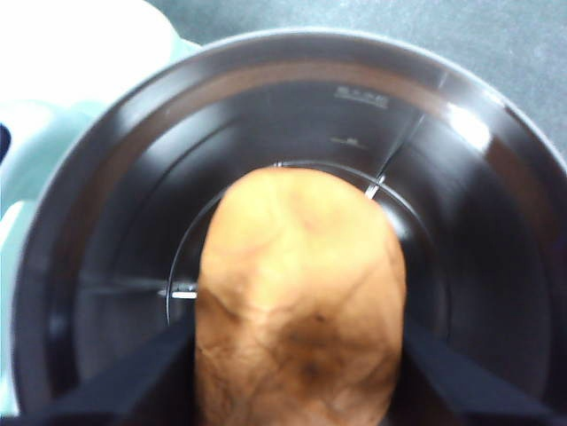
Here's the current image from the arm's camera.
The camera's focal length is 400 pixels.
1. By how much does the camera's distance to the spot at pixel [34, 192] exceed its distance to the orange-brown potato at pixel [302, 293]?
0.064 m
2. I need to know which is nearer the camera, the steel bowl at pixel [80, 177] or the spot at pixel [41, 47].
the steel bowl at pixel [80, 177]
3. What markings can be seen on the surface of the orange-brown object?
Dark wrinkles and brown blotches
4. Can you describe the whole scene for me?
A lumpy orange-brown object that looks like a potato is seen close up in front of a dark, shiny round container. Pale green and white items are at the left, and a grey surface shows behind. Blurry dark shapes are at the bottom corners.
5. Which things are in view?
There is a lumpy orange-brown object, a dark shiny round container, some pale green and white items at the left, and a grey surface.
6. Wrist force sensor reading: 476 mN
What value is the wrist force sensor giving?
476 mN
